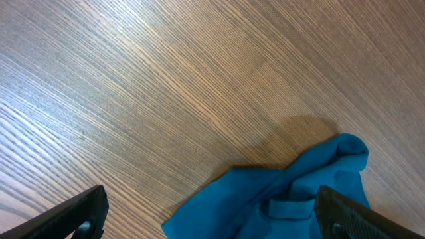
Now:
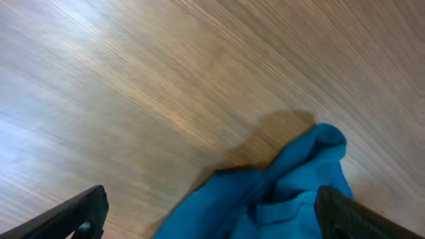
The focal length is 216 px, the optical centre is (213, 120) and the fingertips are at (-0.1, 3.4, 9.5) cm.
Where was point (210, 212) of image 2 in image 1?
[225, 203]
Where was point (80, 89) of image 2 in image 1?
[136, 83]
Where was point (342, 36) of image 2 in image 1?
[383, 56]
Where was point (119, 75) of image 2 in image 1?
[171, 75]
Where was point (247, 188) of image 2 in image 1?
[263, 186]
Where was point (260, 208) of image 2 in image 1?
[273, 203]
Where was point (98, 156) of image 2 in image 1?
[142, 144]
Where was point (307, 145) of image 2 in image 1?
[328, 151]
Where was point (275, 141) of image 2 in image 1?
[297, 143]
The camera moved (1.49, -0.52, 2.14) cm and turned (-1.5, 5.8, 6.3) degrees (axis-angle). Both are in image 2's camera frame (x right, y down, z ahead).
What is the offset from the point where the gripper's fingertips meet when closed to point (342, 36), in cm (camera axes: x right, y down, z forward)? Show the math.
Match in image 1: (383, 56)
Lens distortion: small
With the camera's turn undone = (383, 56) rotated by (1.5, -5.8, -6.3) degrees = (344, 38)
Disparity in x = 344 - 342 = 2 px, too small to triangulate
Depth by eye ≈ 26.1 cm
Right of the camera ≈ 15.9 cm
Down from the camera ≈ -10.3 cm
Offset = (right, down, depth) - fingertips = (15.9, -10.3, 26.1) - (-0.1, 3.4, 9.5) = (16.0, -13.7, 16.6) cm
Between the fingers? no
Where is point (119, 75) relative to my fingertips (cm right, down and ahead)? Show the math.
Match in image 1: (171, 75)
Lens distortion: small
With the camera's turn undone = (171, 75) rotated by (1.5, -5.8, -6.3) degrees = (142, 74)
Disparity in x = 142 - 119 = 23 px
Pixels from centre = 142 - 213 = -71 px
Depth = (focal length · move right - pixels from centre · move ahead) / disparity = (216 · 1.49 - (-71) · 2.14) / 23 = (321.84 - (-151.94)) / 23 = 473.78 / 23 = 20.6 cm
Right of the camera = (x - centre x) · depth / focal length = (119 - 213) · 20.6 / 216 = -9.0 cm
Down from the camera = (y - centre y) · depth / focal length = (75 - 120) · 20.6 / 216 = -4.3 cm
Offset = (right, down, depth) - fingertips = (-9.0, -4.3, 20.6) - (-0.1, 3.4, 9.5) = (-8.9, -7.7, 11.1) cm
Between the fingers? no
